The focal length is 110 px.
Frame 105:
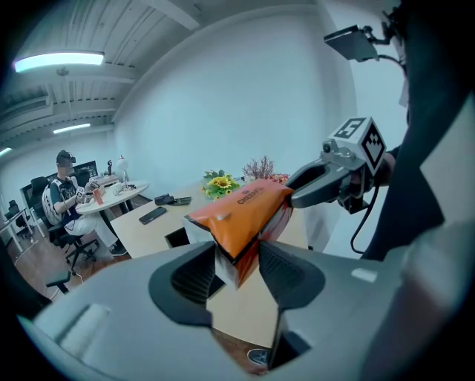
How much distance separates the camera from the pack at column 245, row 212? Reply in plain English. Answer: The estimated depth of the pack at column 245, row 212 from the camera is 10.2 cm.
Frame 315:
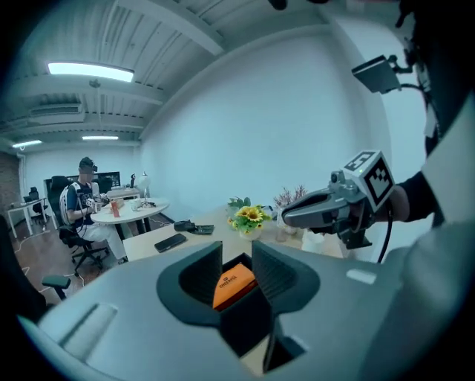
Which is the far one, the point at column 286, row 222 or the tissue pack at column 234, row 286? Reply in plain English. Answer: Measured from the camera, the farther of the point at column 286, row 222 and the tissue pack at column 234, row 286 is the tissue pack at column 234, row 286.
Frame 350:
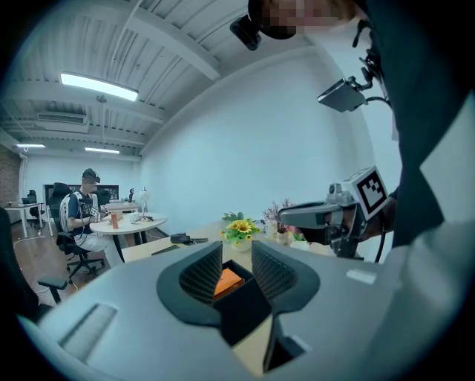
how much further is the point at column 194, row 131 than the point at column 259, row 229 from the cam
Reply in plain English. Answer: Along the depth axis, the point at column 194, row 131 lies beyond the point at column 259, row 229 by 102.1 cm.
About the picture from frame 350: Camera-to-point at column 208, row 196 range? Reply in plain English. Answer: Relative to the camera, the point at column 208, row 196 sits at a depth of 152.2 cm.
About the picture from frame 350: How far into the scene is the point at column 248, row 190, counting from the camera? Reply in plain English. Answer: Along the camera's viewing axis, the point at column 248, row 190 is 118.6 cm out.
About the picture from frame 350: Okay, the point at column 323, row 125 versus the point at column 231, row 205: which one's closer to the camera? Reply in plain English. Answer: In the depth comparison of the point at column 323, row 125 and the point at column 231, row 205, the closer one is the point at column 323, row 125.
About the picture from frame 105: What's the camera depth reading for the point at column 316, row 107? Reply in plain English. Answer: From where the picture was taken, the point at column 316, row 107 is about 67.7 cm away.
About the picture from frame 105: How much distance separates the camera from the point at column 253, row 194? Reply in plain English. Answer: The distance between the camera and the point at column 253, row 194 comes out to 11.9 cm.
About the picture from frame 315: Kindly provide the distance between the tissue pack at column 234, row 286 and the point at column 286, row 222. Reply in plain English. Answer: Straight-line distance, the tissue pack at column 234, row 286 to the point at column 286, row 222: 22.3 cm.
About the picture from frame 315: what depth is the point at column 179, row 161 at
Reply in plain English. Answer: The camera sees the point at column 179, row 161 at a depth of 186.4 cm.
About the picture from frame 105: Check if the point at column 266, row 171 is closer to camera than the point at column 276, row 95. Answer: yes
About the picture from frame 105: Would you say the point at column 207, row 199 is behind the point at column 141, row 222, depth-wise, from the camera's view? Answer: yes
